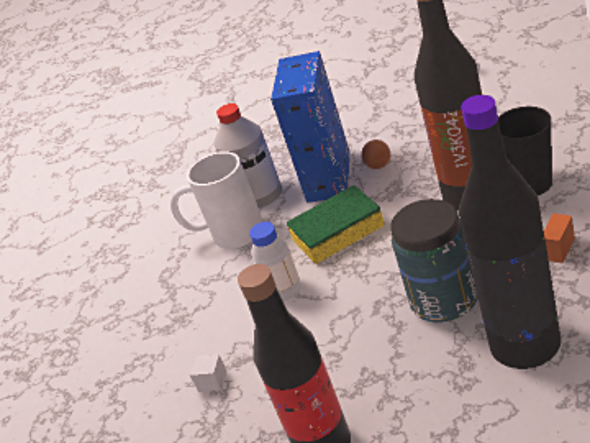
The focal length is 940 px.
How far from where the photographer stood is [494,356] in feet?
3.22

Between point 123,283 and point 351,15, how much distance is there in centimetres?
71.8

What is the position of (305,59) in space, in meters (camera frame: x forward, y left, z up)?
(1.250, -0.014, 0.215)

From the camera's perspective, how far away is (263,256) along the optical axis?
3.645 ft

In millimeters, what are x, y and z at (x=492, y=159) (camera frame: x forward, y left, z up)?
(828, -176, 55)

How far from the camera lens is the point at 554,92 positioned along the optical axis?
1.33 m

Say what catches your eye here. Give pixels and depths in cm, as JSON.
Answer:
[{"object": "mug", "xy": [220, 199], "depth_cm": 121.1}, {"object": "bottle", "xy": [444, 91], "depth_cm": 107.5}]

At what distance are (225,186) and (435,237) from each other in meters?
0.34

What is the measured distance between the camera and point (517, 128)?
1169 millimetres

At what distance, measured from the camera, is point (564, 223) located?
105.9cm

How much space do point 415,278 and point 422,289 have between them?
17 mm

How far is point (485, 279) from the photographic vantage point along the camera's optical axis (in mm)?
898

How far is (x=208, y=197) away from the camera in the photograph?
1.21 metres

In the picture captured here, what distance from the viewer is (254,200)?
1257 mm
